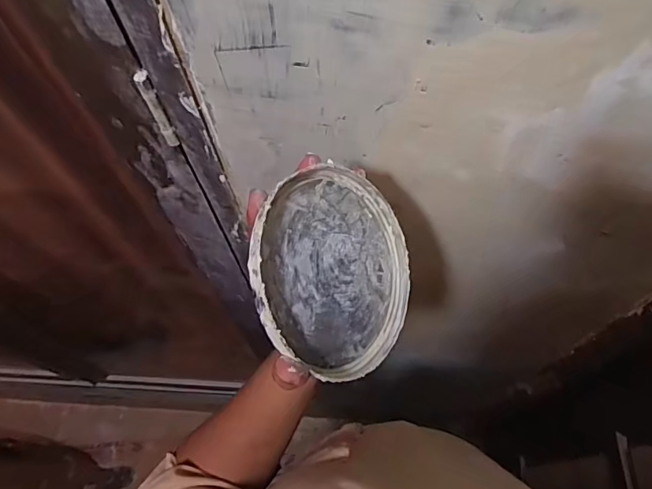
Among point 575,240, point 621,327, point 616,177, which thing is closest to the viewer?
point 616,177

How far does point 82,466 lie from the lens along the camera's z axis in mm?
1637

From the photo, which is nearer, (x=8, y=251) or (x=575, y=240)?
(x=575, y=240)

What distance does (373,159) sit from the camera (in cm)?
44.2

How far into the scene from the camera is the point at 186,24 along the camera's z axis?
33.4 cm

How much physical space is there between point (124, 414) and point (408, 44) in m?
1.86

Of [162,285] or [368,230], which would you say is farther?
[162,285]

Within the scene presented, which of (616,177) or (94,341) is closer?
(616,177)

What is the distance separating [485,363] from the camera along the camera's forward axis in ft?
3.70

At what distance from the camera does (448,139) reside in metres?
0.41

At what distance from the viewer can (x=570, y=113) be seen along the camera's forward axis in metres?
0.37

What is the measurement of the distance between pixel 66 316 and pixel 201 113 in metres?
1.80

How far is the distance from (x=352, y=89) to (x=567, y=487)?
4.291 ft

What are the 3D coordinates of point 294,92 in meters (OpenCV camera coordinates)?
(-0.026, -0.127, 0.380)

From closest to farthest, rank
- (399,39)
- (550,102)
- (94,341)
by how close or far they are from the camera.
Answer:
(399,39) → (550,102) → (94,341)

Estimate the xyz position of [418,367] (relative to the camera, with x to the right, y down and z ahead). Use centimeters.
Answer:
(25.1, 33.5, 122.0)

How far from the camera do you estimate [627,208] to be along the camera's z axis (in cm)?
47.3

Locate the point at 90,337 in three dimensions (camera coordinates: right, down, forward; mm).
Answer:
(-988, 389, 1952)

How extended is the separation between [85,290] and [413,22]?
1930 millimetres

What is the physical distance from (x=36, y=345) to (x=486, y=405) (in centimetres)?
174.0

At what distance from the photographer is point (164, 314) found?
2041mm

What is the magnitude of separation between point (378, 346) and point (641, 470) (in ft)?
2.52

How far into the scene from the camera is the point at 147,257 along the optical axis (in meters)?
1.95
